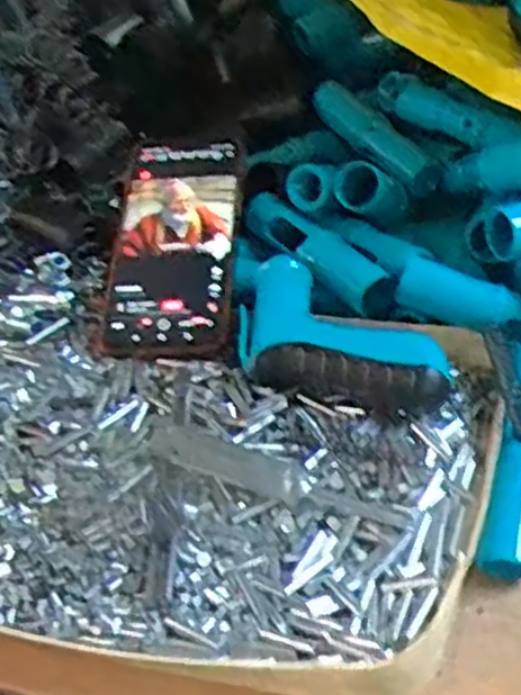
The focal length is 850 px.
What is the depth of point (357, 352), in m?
0.457
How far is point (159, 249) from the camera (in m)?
0.533
